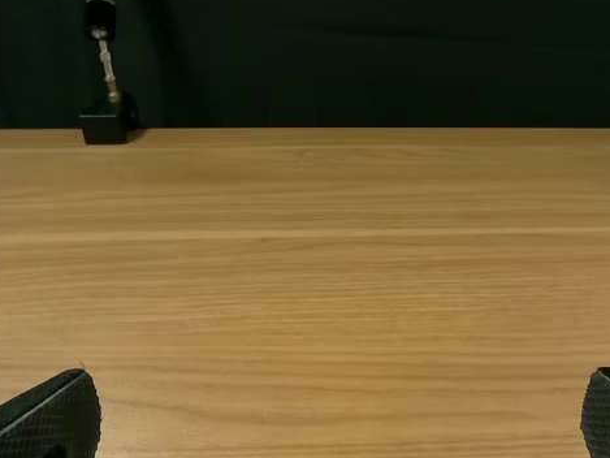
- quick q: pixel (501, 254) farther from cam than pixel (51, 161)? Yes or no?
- No
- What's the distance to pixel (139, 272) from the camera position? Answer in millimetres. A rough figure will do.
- 383 millimeters
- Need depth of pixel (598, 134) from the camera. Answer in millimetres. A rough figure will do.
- 586 millimeters
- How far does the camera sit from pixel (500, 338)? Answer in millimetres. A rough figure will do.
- 315 millimeters
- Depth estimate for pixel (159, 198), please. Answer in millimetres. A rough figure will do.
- 476 millimeters
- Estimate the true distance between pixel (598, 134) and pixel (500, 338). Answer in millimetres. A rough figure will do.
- 402 millimeters
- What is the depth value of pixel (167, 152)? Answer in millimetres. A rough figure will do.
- 560 millimeters
